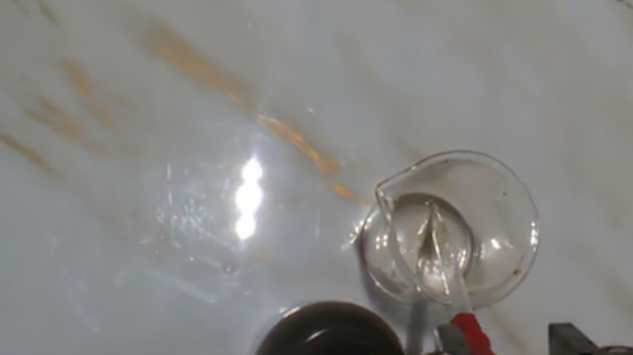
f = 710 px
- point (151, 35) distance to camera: 32.8 centimeters.
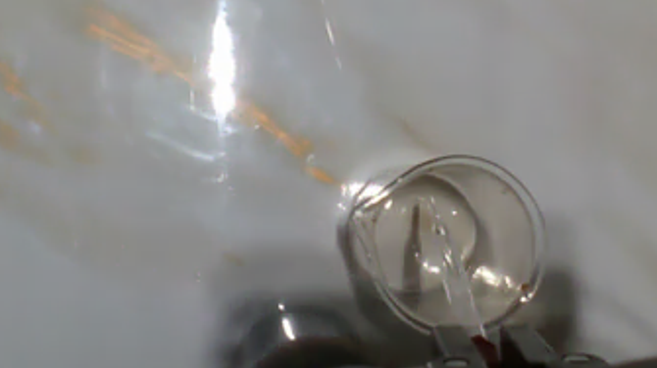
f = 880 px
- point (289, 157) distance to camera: 34.7 centimeters.
